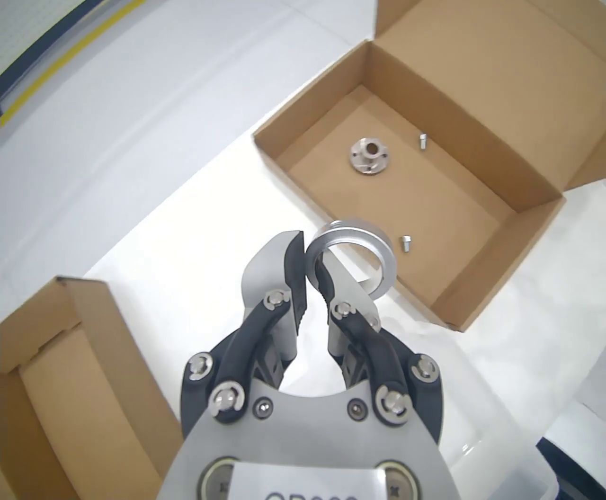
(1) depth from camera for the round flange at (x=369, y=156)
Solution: Looks like 28.5 cm.
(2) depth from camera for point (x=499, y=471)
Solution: Looks like 24.3 cm.
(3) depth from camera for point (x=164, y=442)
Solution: Looks like 23.4 cm.
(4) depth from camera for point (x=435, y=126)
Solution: Looks like 28.9 cm.
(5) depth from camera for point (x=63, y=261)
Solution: Looks like 82.8 cm.
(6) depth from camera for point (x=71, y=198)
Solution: Looks like 86.5 cm.
